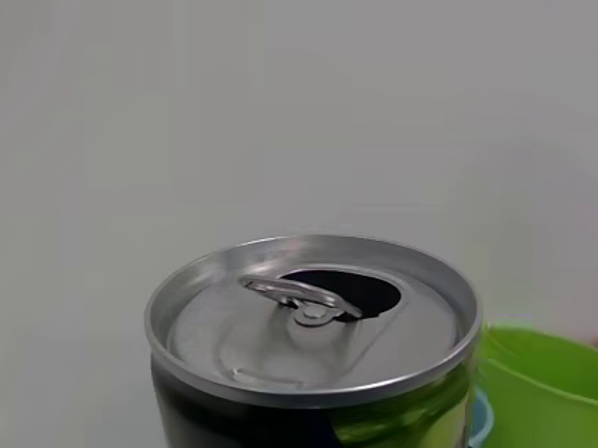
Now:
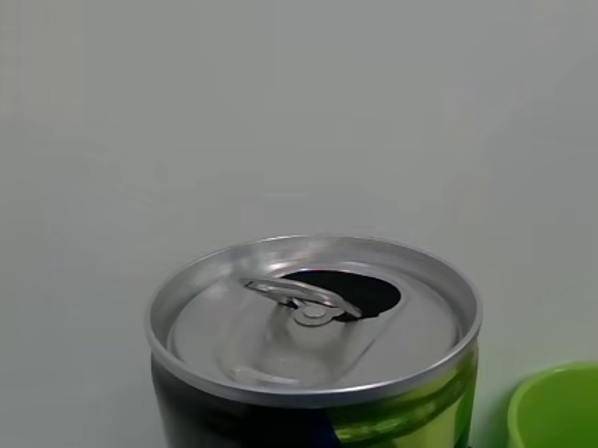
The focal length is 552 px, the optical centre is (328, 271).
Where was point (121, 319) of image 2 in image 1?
[292, 225]
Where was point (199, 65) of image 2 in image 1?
[348, 119]
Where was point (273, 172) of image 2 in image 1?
[370, 172]
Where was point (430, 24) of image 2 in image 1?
[450, 119]
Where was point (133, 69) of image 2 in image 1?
[323, 117]
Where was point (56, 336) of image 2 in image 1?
[265, 225]
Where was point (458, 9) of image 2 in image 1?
[464, 114]
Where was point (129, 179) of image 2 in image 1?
[311, 162]
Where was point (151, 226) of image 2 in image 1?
[315, 184]
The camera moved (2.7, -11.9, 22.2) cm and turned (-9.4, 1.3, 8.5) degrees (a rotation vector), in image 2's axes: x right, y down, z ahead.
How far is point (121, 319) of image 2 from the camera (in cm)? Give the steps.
Match in image 1: (292, 225)
Lens distortion: small
Without the rotation = (292, 225) rotated by (9.4, -1.3, -8.5) degrees = (265, 139)
Disparity in y = 139 − 319 = -180 px
Pixels from centre = 139 − 271 = -132 px
Depth = (focal length × move down − pixels from centre × move ahead) / disparity = (552 × (-11.9) − (-132) × 22.2) / (-180) = (-6568.8 − (-2930.4)) / (-180) = -3638.4 / (-180) = 20.2 cm
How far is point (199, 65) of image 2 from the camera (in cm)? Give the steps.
Match in image 1: (348, 119)
Lens distortion: small
Without the rotation = (348, 119) rotated by (9.4, -1.3, -8.5) degrees = (305, 16)
Disparity in x = 305 − 199 = 106 px
Pixels from centre = 305 − 328 = -23 px
Depth = (focal length × move right − pixels from centre × move ahead) / disparity = (552 × 2.7 − (-23) × 22.2) / 106 = (1490.4 − (-510.6)) / 106 = 2001 / 106 = 18.9 cm
